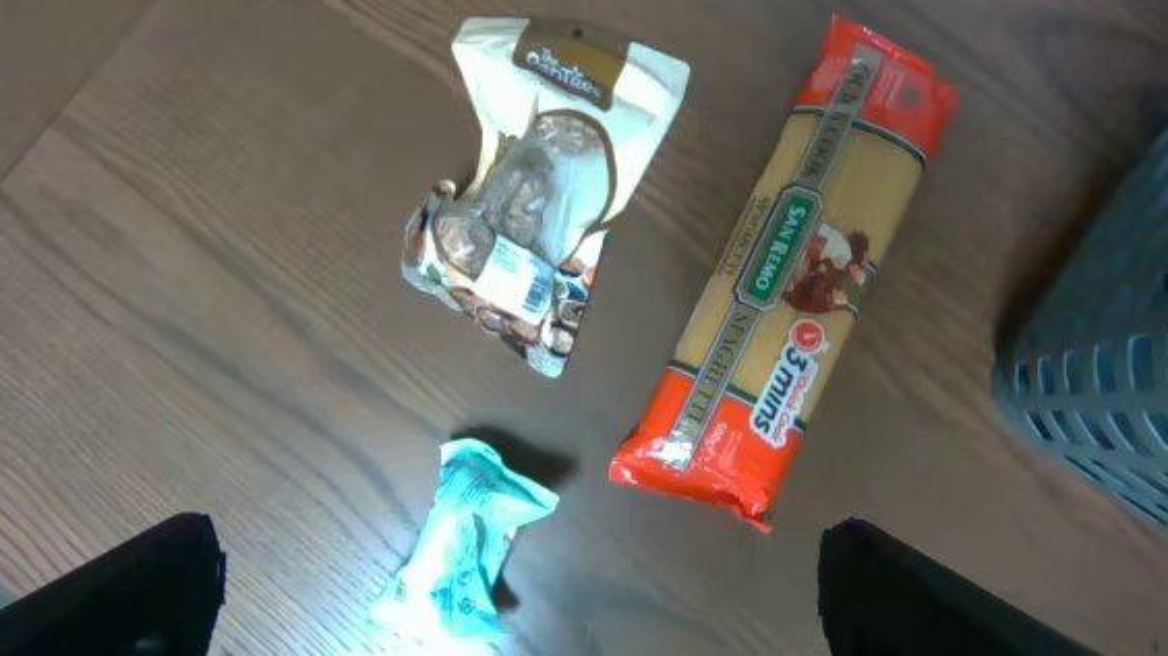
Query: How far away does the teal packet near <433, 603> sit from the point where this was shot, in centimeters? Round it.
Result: That's 37cm.
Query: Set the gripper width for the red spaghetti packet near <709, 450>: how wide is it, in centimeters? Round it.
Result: Something like 8cm.
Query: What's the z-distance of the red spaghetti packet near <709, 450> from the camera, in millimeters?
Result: 384mm, roughly.
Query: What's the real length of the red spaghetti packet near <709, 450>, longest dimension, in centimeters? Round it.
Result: around 31cm
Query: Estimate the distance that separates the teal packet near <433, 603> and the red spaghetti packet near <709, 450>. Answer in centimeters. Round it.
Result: About 18cm, straight-line.
